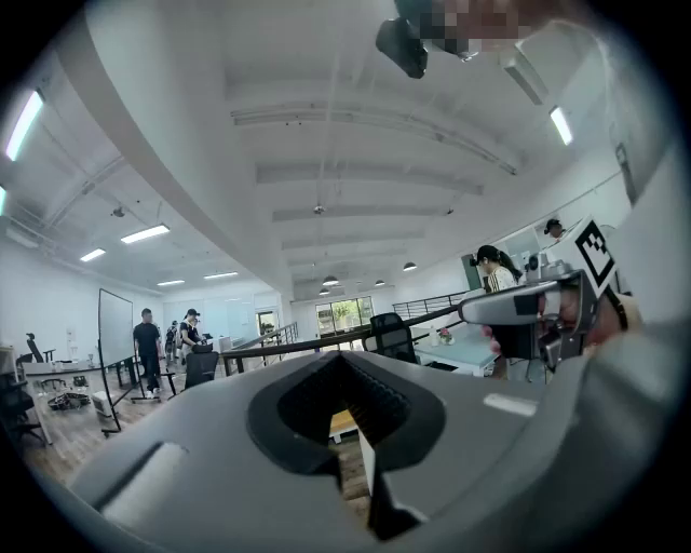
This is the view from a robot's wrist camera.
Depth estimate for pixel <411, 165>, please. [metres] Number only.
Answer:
2.953
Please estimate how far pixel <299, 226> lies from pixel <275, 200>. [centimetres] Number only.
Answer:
124.3
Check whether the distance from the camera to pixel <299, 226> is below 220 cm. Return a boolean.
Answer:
False
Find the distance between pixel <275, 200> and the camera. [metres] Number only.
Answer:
3.372
